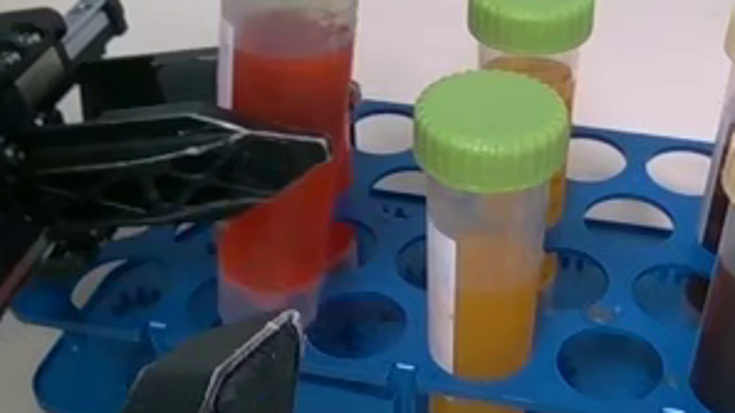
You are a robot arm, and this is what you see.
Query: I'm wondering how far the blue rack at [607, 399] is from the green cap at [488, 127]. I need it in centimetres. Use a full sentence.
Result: Measured point to point, the green cap at [488, 127] and the blue rack at [607, 399] are 8.7 centimetres apart.
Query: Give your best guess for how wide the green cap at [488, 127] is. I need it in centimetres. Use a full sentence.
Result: The real-world width of the green cap at [488, 127] is close to 3.4 centimetres.
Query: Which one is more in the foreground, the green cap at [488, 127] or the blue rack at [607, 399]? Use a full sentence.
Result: Depth-wise, of the green cap at [488, 127] and the blue rack at [607, 399], the nearer is the green cap.
